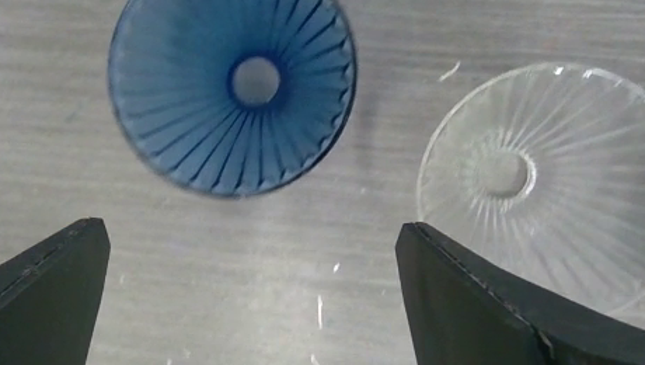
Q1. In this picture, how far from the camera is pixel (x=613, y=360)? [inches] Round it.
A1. approximately 3 inches

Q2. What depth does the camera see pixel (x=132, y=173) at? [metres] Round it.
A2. approximately 0.31 metres

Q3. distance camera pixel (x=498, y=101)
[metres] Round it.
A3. approximately 0.25 metres

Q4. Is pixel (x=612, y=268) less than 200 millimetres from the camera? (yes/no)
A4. no

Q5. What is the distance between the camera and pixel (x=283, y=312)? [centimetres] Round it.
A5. approximately 32 centimetres

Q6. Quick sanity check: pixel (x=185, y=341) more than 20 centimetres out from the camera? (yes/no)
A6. yes

